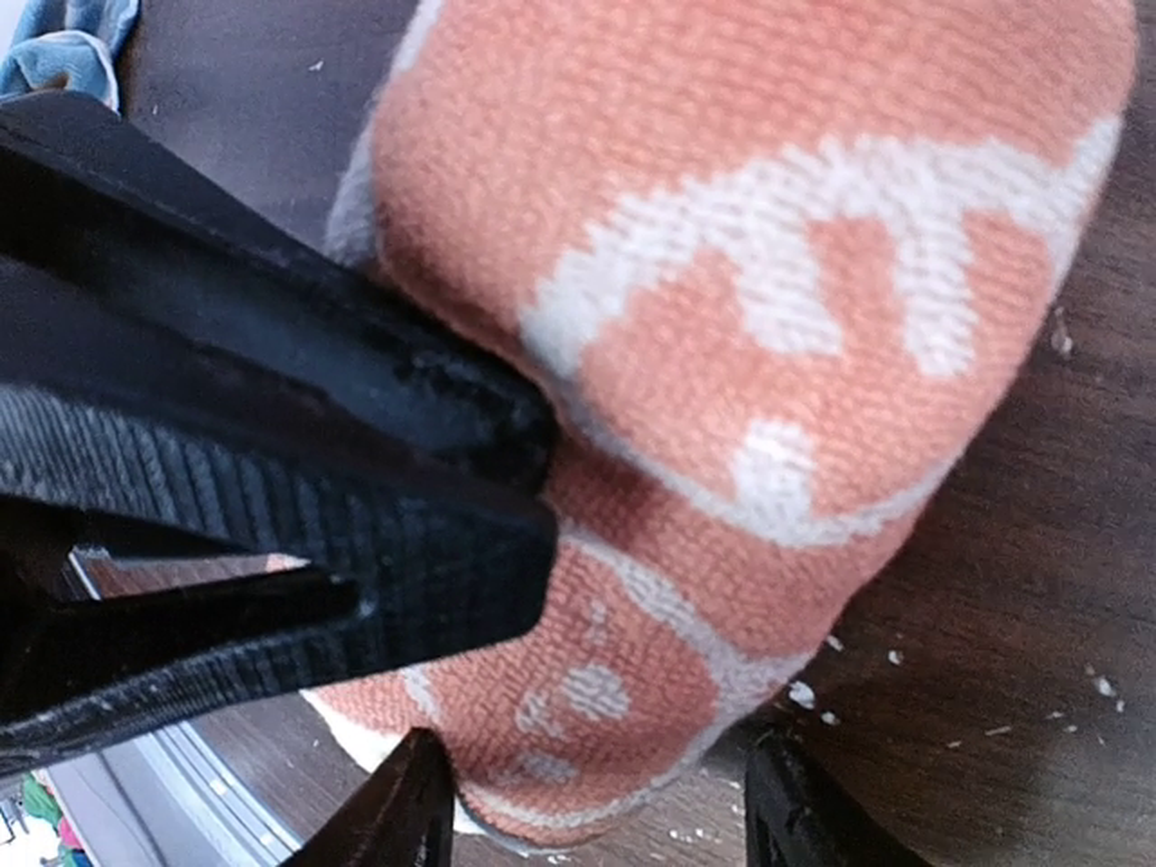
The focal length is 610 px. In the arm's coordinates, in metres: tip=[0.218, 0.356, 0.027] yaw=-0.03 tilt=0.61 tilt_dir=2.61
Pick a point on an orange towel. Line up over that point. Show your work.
Orange towel: pixel (768, 233)
Going straight down, the gripper lands at: (596, 757)
Offset right in the picture ≈ 0.034 m
Offset up in the picture ≈ 0.074 m
Picture right, in the arm's axes = (cos(yaw), sin(yaw)) = (cos(-0.03), sin(-0.03)) = (1.000, -0.030)
Picture up, in the arm's axes = (-sin(yaw), cos(yaw)) = (0.030, 1.000)
Move = offset right · picture right + offset up · picture up = 0.034 · (1.000, -0.030) + 0.074 · (0.030, 1.000) = (0.036, 0.073) m
New position = tip + move = (0.218, 0.356) + (0.036, 0.073) = (0.254, 0.429) m
Distance to move = √(0.036² + 0.073²) = 0.081 m
Lined up already (within 0.02 m)? 0.081 ≥ 0.02, so no
